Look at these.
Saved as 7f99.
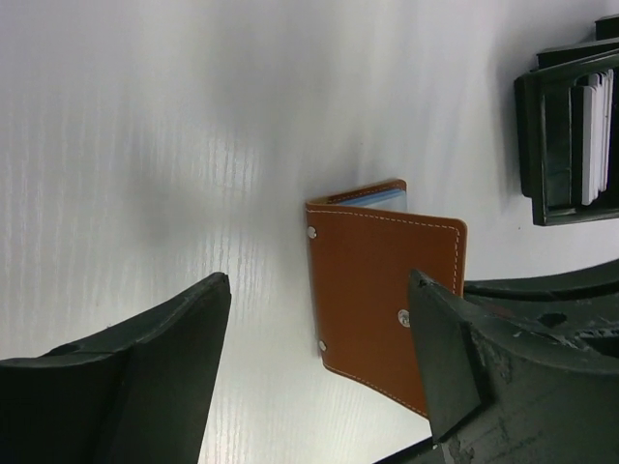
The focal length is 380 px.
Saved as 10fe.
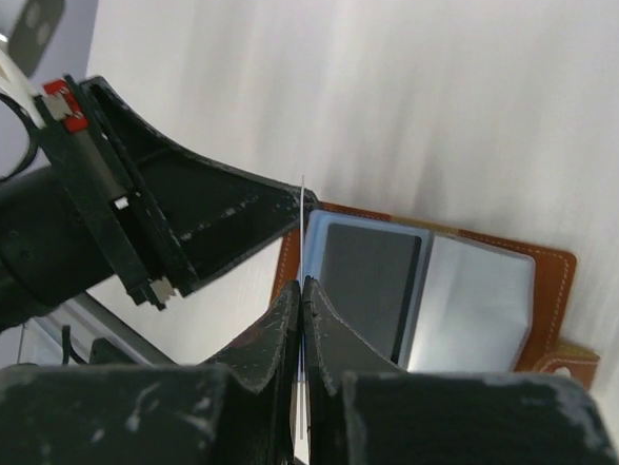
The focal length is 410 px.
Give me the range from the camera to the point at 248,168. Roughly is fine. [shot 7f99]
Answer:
0.18 m
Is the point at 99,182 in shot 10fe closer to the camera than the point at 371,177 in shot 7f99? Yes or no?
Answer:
yes
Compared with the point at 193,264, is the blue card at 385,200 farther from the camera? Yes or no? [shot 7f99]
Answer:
yes
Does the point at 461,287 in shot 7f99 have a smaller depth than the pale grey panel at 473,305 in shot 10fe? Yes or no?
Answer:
yes
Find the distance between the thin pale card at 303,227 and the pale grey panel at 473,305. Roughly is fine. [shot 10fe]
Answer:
0.10 m
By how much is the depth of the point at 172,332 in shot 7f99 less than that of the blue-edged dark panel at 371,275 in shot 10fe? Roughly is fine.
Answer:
0.14 m
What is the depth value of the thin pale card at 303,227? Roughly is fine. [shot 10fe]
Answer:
0.22 m
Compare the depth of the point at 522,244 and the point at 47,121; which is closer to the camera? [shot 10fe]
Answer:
the point at 47,121
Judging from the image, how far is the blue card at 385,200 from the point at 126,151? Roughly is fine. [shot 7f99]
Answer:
0.14 m
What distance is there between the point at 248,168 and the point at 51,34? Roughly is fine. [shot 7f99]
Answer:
0.09 m
